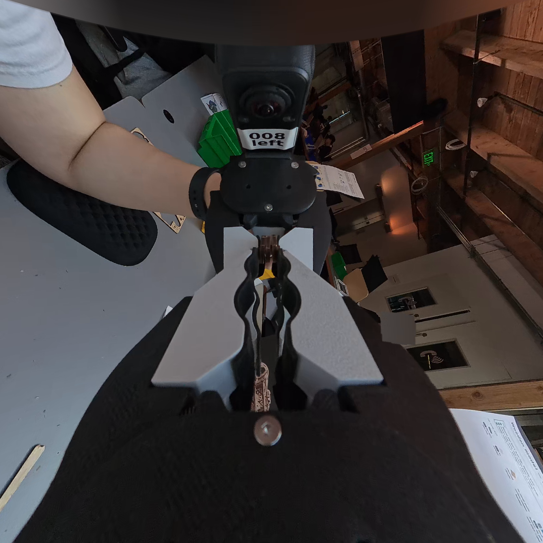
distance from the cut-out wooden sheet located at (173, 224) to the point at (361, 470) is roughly 52.2cm
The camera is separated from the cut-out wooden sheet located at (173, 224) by 49.2cm.
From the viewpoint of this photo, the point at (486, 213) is 424.4cm away.
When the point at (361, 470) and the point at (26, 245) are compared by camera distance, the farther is the point at (26, 245).
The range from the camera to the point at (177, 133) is 64.0cm.
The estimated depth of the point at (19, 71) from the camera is 20.9cm.
